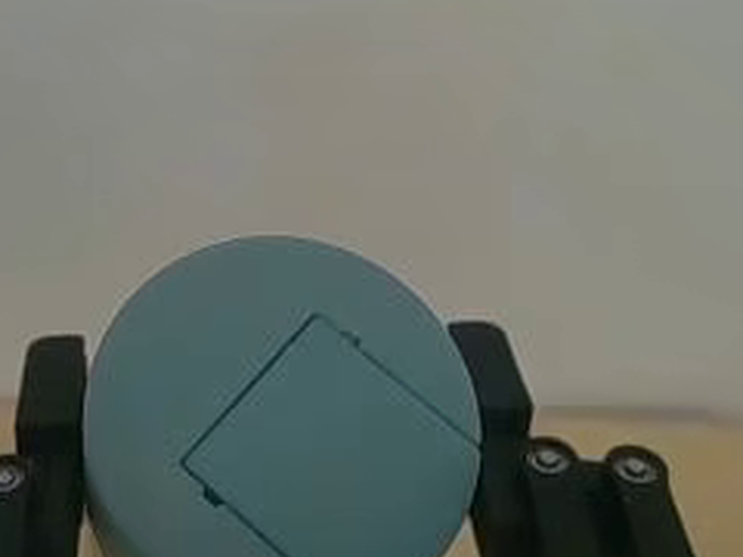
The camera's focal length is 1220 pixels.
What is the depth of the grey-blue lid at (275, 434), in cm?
14.8
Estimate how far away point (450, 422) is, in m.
0.147
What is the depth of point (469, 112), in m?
0.314
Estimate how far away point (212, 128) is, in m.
0.317
